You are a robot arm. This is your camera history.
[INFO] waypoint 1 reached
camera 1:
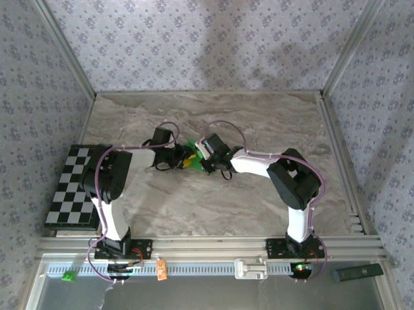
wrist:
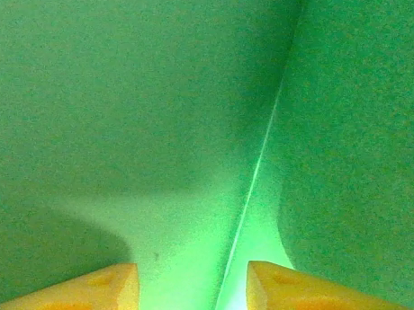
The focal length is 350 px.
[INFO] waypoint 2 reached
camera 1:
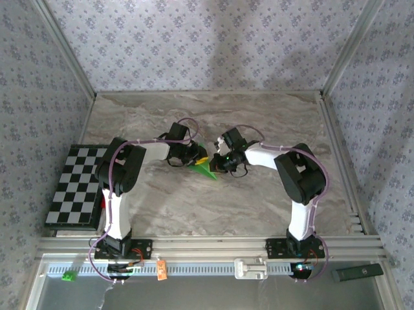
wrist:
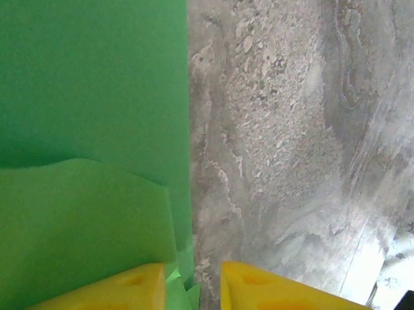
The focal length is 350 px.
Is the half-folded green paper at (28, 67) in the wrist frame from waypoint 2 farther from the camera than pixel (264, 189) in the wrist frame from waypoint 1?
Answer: nope
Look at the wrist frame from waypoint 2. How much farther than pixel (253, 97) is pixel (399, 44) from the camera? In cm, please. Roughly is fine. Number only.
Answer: 10
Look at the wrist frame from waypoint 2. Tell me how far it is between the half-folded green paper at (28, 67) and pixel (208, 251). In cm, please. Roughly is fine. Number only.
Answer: 8
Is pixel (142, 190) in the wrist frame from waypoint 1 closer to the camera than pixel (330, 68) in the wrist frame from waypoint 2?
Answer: yep
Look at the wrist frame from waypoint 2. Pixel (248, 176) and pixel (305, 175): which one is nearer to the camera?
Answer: pixel (248, 176)
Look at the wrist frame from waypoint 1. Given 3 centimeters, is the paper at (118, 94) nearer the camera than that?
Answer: nope
